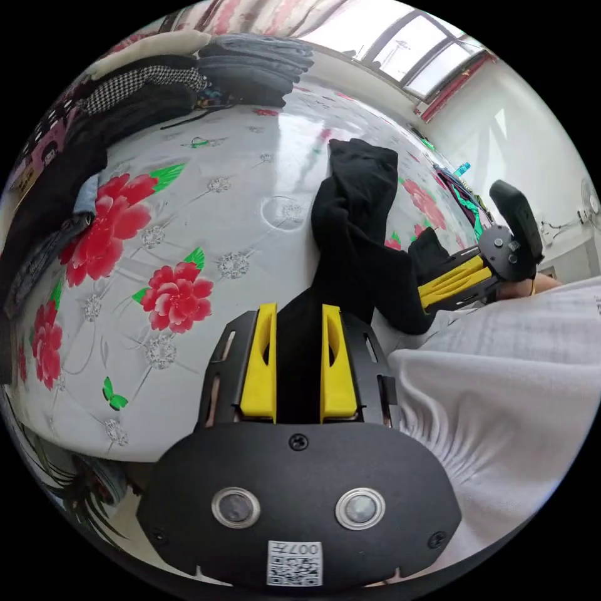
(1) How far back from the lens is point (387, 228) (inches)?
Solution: 12 inches
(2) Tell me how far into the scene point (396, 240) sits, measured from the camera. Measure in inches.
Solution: 12 inches
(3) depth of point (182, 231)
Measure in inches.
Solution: 7 inches
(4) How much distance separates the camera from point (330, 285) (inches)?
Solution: 8 inches
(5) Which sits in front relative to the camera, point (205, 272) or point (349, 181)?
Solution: point (205, 272)
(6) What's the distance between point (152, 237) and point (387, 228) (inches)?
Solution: 15 inches
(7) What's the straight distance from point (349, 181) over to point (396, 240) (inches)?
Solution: 6 inches
